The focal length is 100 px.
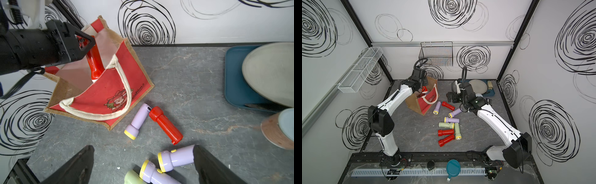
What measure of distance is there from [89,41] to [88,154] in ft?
0.861

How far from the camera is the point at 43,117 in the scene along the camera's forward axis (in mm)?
578

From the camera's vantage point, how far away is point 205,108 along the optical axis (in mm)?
336

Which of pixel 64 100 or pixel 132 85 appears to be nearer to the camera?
pixel 64 100

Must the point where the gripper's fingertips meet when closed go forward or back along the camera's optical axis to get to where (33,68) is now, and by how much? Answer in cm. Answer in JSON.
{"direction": "forward", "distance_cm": 7.8}

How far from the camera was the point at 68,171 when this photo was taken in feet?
0.211

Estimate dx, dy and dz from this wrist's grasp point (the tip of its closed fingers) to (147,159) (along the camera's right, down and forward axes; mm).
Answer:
(12, 152, 235)

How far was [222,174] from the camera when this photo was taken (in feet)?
0.205

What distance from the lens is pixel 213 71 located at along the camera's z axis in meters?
0.376

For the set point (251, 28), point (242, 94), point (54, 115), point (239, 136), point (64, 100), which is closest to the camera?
point (64, 100)

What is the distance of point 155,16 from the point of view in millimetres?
456

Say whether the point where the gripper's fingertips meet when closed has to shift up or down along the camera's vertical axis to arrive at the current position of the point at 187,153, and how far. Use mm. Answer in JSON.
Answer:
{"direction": "down", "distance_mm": 104}

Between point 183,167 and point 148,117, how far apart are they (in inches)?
6.86

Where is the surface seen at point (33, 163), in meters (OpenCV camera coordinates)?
(-0.519, 0.314, 0.480)

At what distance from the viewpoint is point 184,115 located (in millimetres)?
347

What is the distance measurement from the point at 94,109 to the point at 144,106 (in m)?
0.167

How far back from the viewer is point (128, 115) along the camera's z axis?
0.419 metres

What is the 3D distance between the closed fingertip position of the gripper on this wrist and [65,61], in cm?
21.2

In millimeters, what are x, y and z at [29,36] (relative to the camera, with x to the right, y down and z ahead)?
(-178, -80, 160)

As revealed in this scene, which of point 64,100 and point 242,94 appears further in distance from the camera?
point 242,94

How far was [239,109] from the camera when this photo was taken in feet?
0.996

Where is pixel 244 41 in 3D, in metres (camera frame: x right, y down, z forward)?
(0.390, -0.182, 0.399)

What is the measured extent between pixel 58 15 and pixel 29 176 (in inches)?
29.33

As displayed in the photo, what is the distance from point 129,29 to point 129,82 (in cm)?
37.9

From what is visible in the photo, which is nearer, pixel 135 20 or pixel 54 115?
pixel 135 20

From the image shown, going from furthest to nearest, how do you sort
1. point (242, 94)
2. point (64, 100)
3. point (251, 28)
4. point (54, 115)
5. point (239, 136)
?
point (54, 115), point (251, 28), point (242, 94), point (239, 136), point (64, 100)

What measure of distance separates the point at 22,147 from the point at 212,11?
1029mm
